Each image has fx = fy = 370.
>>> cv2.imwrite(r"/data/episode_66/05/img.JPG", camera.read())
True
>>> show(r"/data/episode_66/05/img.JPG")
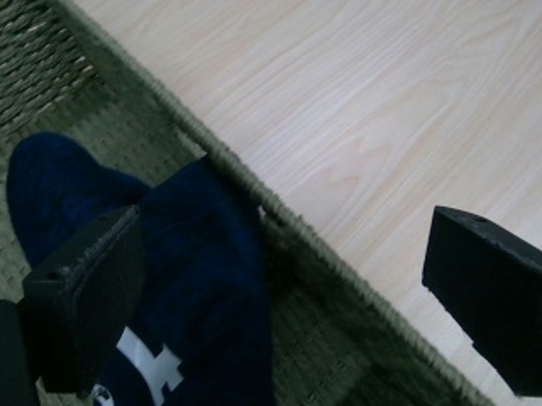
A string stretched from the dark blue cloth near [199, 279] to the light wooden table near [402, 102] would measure 26.1 centimeters.
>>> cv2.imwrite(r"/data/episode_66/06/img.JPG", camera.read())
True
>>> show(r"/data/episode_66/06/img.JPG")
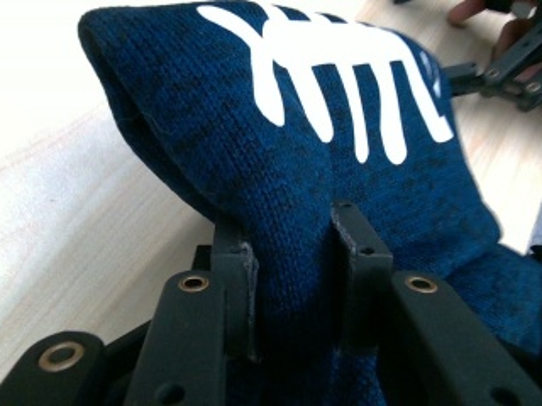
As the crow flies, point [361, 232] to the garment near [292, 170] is 2.1 centimeters.
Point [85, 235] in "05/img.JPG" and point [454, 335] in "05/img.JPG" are 25.6 centimeters apart.
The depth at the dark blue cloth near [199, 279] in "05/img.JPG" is 13.9 centimeters.
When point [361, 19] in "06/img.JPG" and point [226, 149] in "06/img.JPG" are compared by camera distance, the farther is point [361, 19] in "06/img.JPG".
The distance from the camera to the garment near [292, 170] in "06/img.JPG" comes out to 8.6 centimeters.
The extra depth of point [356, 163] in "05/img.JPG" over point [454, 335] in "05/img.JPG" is 4.7 centimeters.
